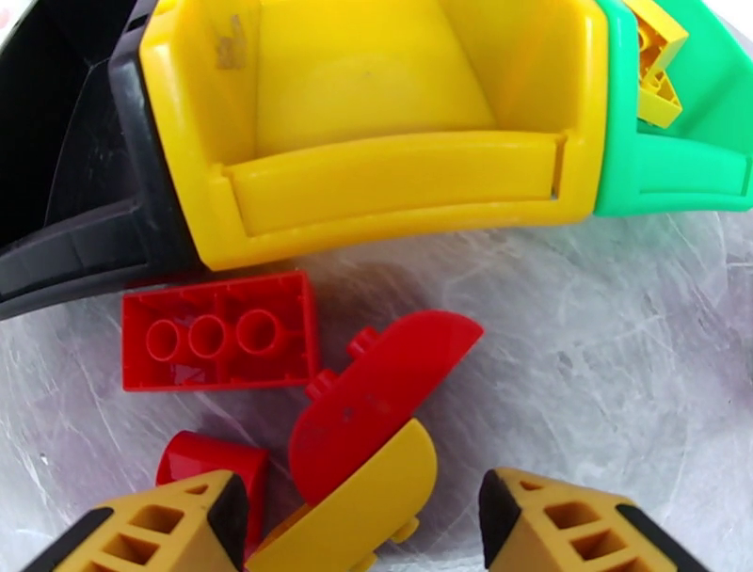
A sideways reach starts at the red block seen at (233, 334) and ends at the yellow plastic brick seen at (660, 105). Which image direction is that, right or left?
right
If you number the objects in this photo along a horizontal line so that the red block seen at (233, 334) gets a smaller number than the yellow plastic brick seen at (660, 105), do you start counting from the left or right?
left
